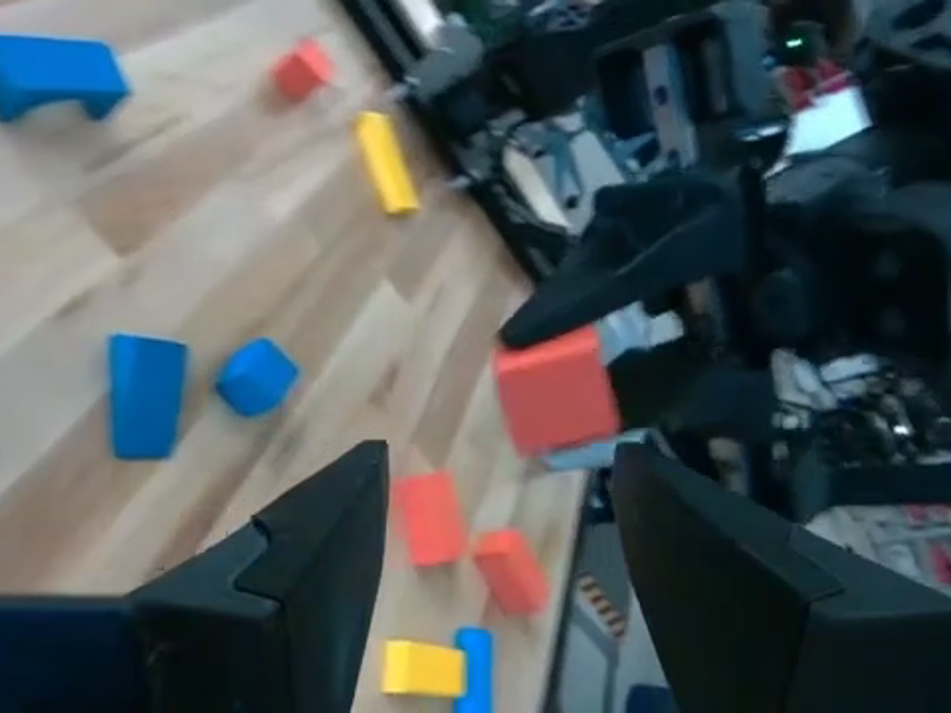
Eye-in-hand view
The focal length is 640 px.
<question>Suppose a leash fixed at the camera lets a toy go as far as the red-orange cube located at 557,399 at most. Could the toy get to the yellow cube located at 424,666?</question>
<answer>no</answer>
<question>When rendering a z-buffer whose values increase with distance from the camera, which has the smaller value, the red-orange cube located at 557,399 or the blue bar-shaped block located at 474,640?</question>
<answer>the red-orange cube</answer>
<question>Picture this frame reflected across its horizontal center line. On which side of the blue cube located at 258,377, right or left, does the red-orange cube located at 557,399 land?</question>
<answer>right</answer>
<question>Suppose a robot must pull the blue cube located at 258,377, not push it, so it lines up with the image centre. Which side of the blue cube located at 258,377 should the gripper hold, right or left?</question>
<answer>right</answer>
